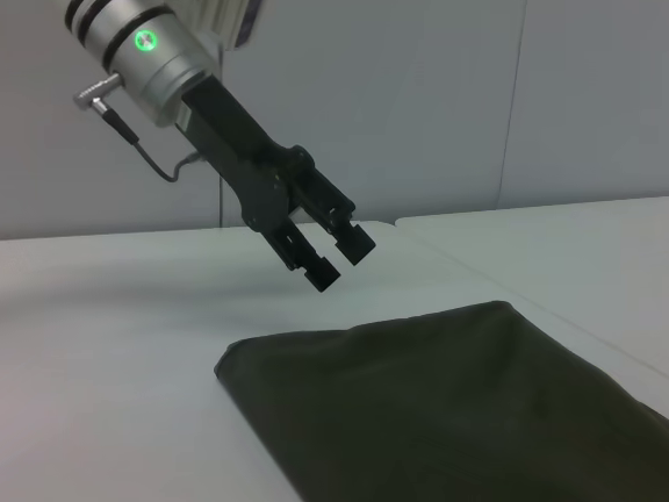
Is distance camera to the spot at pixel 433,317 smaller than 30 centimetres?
No

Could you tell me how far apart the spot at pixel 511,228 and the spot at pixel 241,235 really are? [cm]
34.0

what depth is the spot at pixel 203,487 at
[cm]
36.4

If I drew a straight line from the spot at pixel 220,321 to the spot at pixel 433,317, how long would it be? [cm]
17.1

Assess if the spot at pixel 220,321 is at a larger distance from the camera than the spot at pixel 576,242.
No

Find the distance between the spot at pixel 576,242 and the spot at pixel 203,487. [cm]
60.7

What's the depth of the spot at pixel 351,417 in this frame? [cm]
41.2

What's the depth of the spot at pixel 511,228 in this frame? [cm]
88.1

